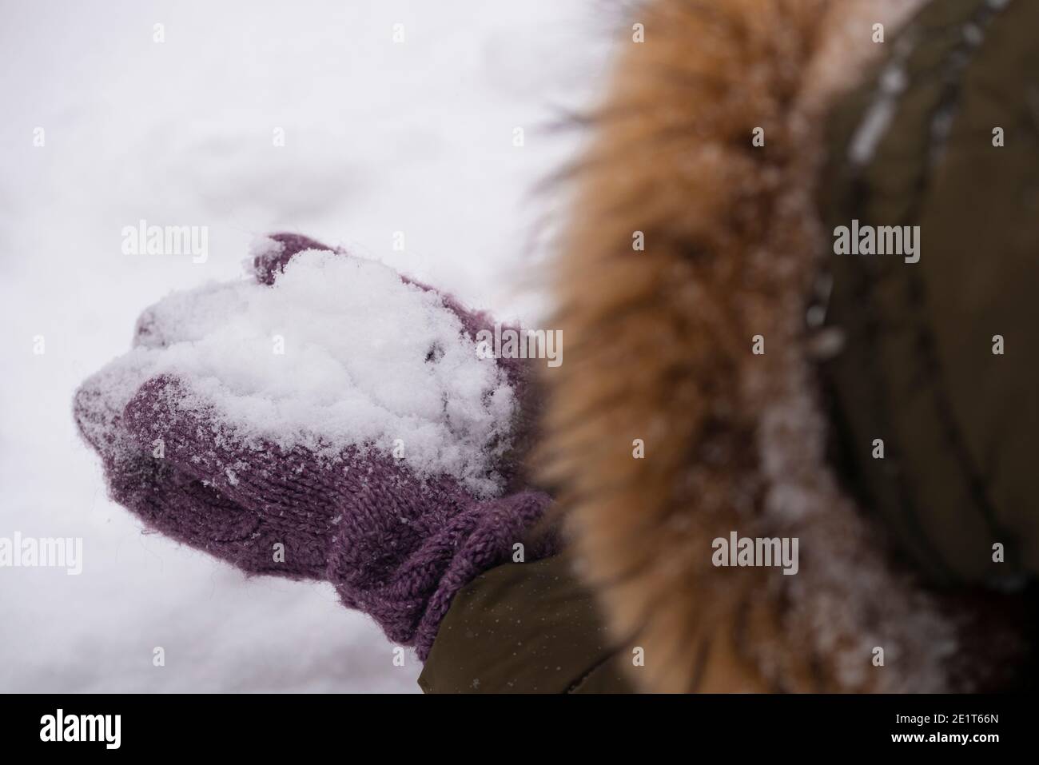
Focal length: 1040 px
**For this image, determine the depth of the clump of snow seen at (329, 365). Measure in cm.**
Around 45.8 cm

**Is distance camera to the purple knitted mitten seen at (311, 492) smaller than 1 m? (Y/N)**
Y

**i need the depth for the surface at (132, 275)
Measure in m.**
Around 0.652 m

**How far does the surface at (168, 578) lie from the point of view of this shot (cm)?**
Around 56.3 cm

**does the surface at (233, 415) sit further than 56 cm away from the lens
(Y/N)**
N

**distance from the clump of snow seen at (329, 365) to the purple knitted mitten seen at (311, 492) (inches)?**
Around 2.3 in

